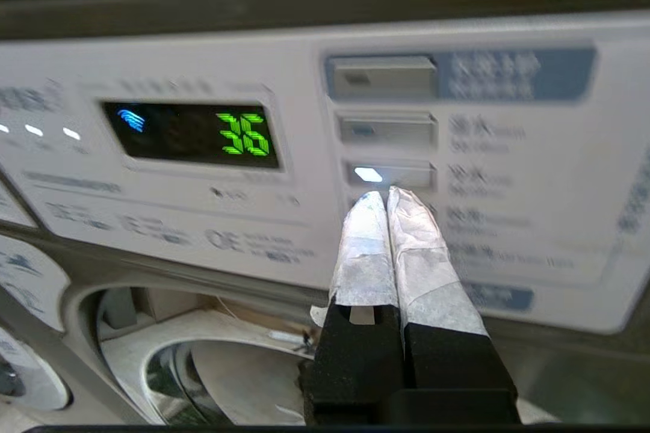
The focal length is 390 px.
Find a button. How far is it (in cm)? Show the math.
Location: (366, 77)
Edge pixels: (330, 78), (435, 77)
Size in pixels = √((435 − 330)² + (78 − 77)²) = 105 px
Real size ≈ 3.0 cm
Depth = focal length × real size ÷ size in pixels = 390 × 3.0 ÷ 105 = 11.1 cm
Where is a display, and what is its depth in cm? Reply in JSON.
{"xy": [211, 134], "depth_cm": 14.3}
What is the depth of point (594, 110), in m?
0.10
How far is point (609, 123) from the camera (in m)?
0.10
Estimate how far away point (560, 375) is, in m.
0.16
